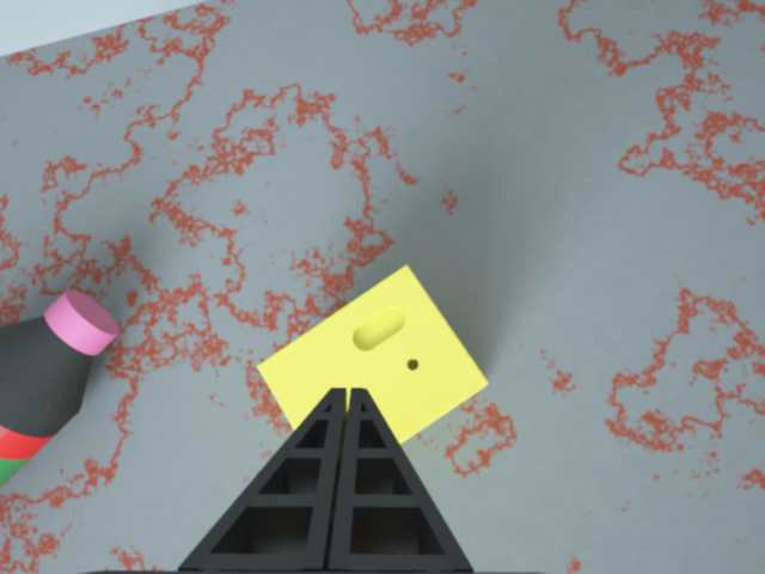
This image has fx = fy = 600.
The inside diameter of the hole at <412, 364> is 0.004 m.
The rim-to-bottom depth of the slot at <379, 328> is 0.003 m.
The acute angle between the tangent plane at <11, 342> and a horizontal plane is 33 degrees.
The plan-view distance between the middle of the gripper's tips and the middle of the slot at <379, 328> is 0.029 m.
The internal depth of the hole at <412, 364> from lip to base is 0.008 m.
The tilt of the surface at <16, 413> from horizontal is 47 degrees.
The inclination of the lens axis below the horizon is 76 degrees.
